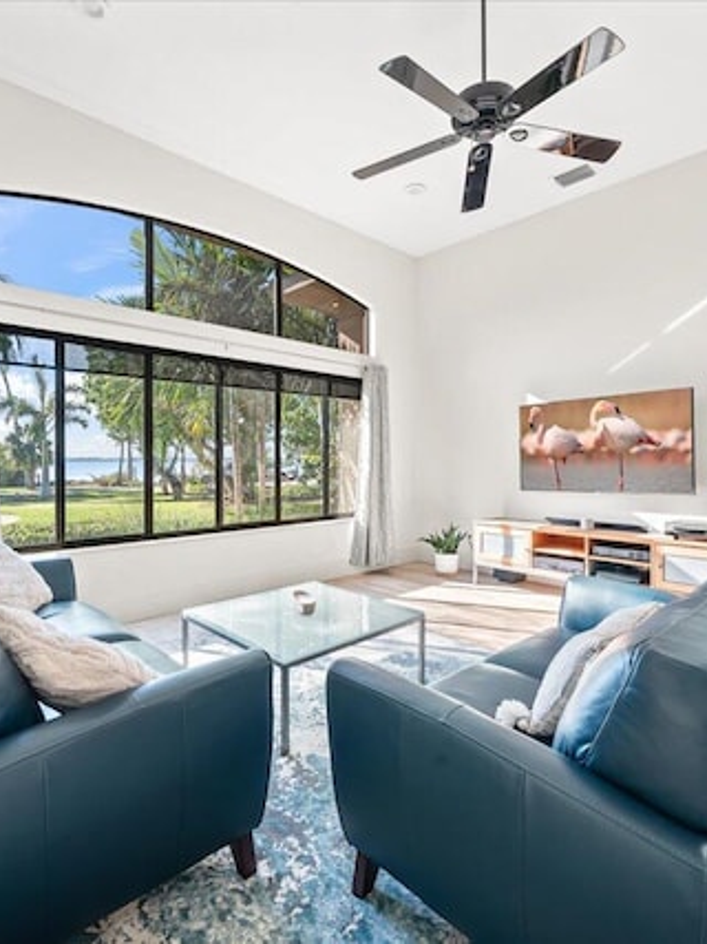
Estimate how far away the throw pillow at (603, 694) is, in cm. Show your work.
Opposite edges: (639, 627), (568, 758)
Physical size ~ 29.4 cm
Apparent size = sqrt((639 - 568)**2 + (758 - 627)**2) = 149 px
Focal length ~ 540 px
Distance = focal length * physical size / apparent size = 540 * 29.4 / 149 = 106.6 cm
